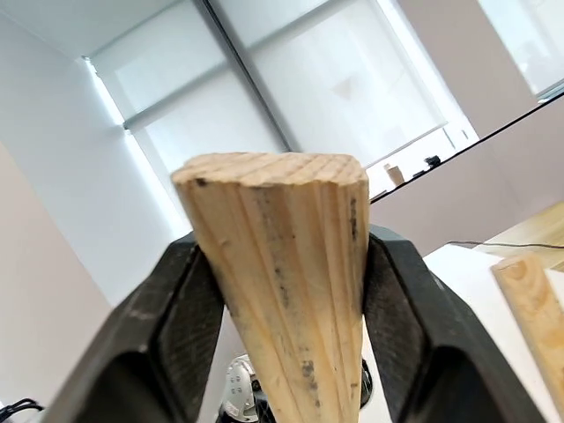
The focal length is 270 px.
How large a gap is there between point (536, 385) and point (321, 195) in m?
0.512

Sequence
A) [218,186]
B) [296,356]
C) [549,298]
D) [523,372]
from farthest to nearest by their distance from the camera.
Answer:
[523,372], [549,298], [296,356], [218,186]

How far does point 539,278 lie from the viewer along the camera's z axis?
235 mm

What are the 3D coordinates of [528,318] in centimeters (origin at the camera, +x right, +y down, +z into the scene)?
(21.0, 8.7, 23.2)

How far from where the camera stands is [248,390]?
0.332m

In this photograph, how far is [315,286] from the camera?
7.2 cm

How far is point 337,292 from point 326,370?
0.099 feet

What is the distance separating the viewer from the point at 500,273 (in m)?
0.244

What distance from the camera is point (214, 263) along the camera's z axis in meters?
0.071

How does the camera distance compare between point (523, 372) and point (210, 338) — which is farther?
point (523, 372)

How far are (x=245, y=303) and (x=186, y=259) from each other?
0.021m

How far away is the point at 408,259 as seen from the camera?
0.066 meters

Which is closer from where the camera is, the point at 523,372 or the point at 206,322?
the point at 206,322

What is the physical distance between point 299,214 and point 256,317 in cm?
3.6

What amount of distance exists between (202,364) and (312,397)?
0.141ft

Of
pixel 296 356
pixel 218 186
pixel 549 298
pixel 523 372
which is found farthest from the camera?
pixel 523 372

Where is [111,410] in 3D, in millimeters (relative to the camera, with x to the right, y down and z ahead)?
(-32, 34, 48)

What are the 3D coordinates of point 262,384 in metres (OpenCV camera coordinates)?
(-0.009, 0.057, 0.093)

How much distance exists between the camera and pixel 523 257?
0.243 meters

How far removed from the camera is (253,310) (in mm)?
78

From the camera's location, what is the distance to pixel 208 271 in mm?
72

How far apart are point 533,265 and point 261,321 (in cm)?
27.7
